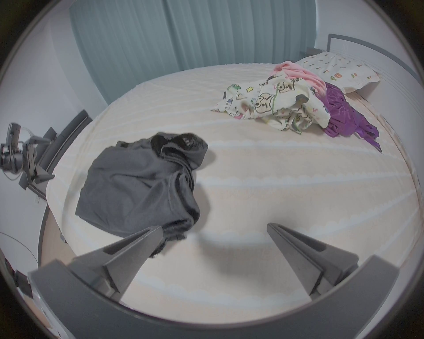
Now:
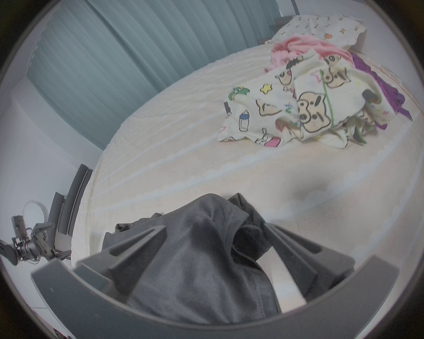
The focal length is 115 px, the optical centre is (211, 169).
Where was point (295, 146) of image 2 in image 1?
[250, 121]
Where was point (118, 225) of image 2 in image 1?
[118, 141]
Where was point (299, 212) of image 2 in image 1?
[236, 146]
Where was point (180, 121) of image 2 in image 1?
[191, 95]
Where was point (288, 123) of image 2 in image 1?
[249, 106]
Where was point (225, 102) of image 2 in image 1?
[224, 92]
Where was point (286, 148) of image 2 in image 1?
[245, 121]
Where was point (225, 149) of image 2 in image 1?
[212, 114]
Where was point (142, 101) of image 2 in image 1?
[163, 72]
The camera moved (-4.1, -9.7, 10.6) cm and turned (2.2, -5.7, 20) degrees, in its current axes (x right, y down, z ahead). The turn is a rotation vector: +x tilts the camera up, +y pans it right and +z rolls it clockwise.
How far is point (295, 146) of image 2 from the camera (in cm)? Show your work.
In image 1: (250, 121)
Lens distortion: too large to triangulate
Estimated depth ≈ 13.2 cm
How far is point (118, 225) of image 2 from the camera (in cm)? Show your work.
In image 1: (118, 141)
Lens distortion: too large to triangulate
Estimated depth ≈ 18.3 cm
